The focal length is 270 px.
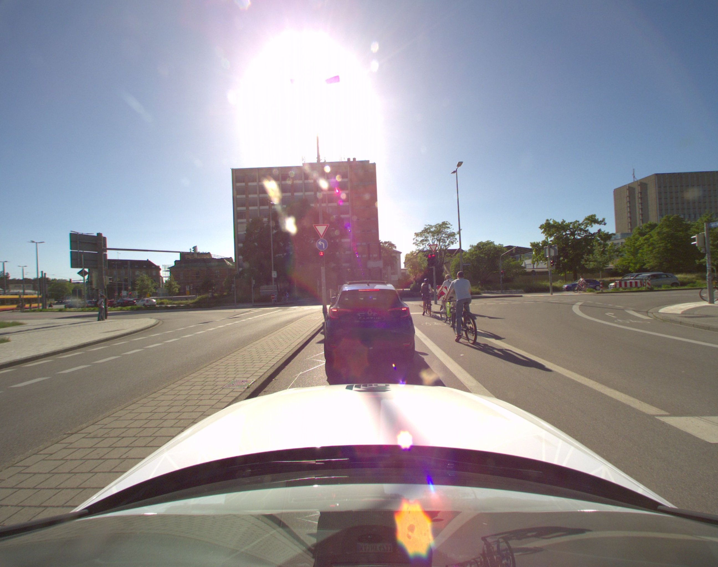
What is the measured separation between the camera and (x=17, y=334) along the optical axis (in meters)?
13.3

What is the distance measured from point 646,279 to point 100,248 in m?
46.1

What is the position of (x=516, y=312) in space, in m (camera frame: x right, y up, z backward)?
(7.06, -1.41, -12.47)

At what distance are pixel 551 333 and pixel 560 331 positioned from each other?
59 cm

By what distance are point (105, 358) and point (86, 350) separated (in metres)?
1.98

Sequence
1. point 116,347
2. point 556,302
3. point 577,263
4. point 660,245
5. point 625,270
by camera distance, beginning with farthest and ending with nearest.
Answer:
1. point 625,270
2. point 660,245
3. point 577,263
4. point 556,302
5. point 116,347

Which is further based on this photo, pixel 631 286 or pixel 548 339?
pixel 631 286

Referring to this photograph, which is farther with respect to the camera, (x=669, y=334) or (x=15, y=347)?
(x=15, y=347)

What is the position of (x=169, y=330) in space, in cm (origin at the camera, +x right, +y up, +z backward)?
(-804, -199, -1111)

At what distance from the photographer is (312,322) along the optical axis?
10014 millimetres

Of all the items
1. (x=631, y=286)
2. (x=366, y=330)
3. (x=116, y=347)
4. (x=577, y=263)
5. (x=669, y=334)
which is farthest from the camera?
(x=577, y=263)

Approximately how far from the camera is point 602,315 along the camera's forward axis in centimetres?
1079

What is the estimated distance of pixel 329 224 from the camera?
1417 centimetres

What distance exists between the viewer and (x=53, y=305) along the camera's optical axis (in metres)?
56.4

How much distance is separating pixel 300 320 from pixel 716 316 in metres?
14.5

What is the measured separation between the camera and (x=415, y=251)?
7027 cm

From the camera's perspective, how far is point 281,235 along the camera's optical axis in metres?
50.2

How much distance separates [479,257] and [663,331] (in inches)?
1414

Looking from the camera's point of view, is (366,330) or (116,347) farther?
(116,347)

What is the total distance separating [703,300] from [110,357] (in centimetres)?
2260

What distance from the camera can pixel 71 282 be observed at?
56.9 meters

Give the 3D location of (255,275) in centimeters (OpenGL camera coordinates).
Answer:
(-1883, 106, -4678)

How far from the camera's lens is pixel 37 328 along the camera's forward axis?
50.1 feet
